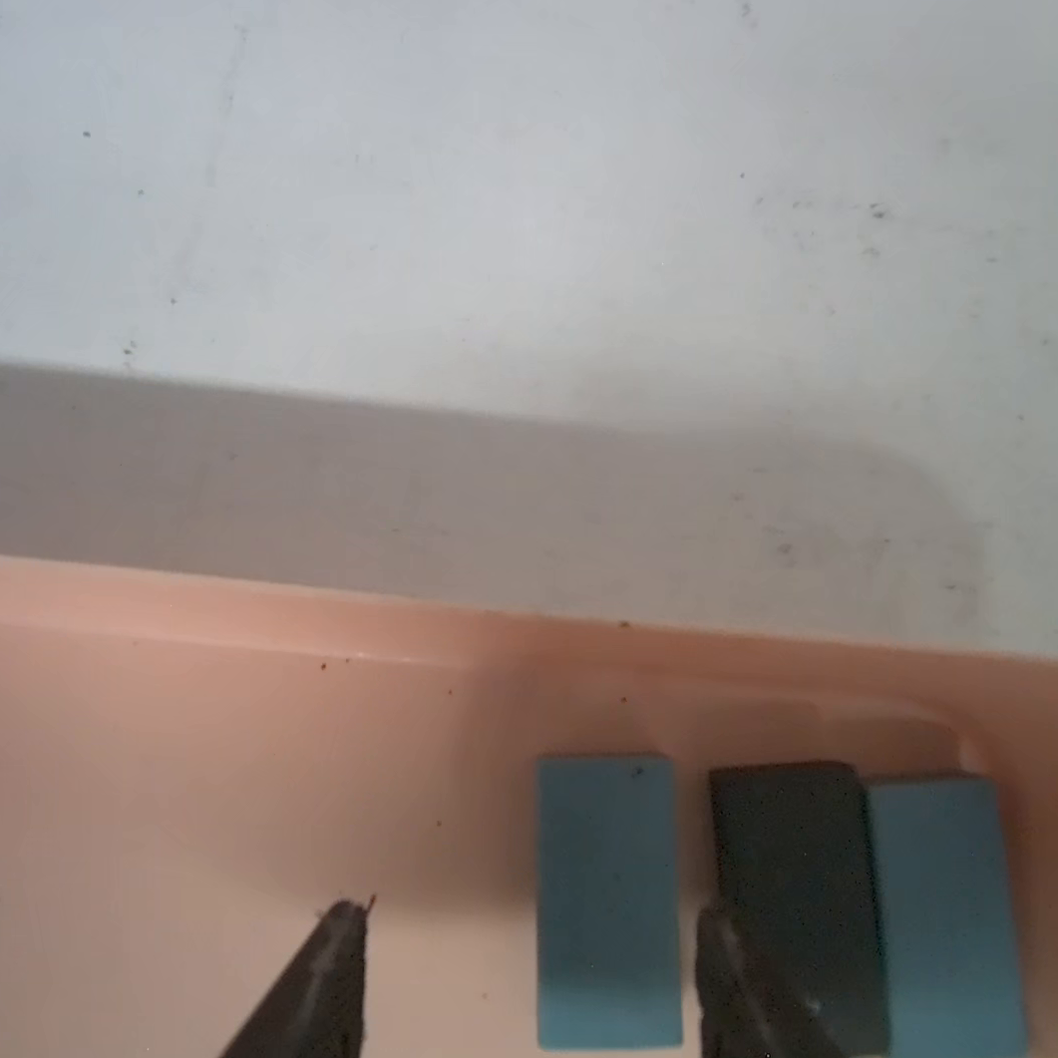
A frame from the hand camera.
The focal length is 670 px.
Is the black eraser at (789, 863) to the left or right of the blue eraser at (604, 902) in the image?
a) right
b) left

a)

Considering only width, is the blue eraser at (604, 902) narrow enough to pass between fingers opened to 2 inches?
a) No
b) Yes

b)

